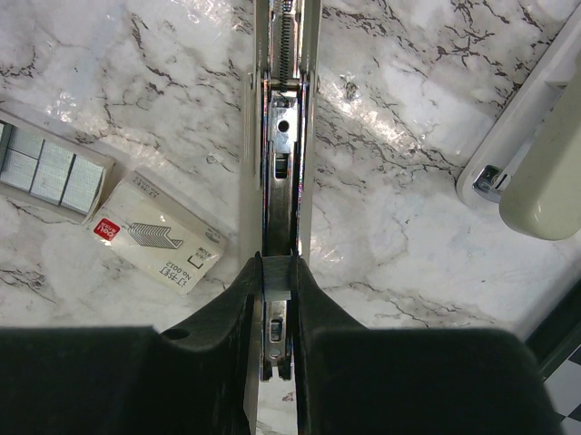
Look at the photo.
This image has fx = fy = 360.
What's the depth of the surface at <535, 172> in this frame? Tell me briefly. 136mm, roughly.
What's the depth of the surface at <496, 168> in this frame? Tell me briefly. 168mm, roughly.
What's the depth of the surface at <4, 173> in this frame? Tell me briefly. 150mm, roughly.
What's the depth of the surface at <32, 281> in this frame? Tell me briefly. 176mm, roughly.
What's the depth of the surface at <274, 258> in this frame? Tell me briefly. 148mm, roughly.
What's the depth of the surface at <272, 395> in this frame? Tell me briefly. 221mm, roughly.
What's the distance from my viewpoint to the surface at <279, 406>? Tell me briefly. That's 225mm.
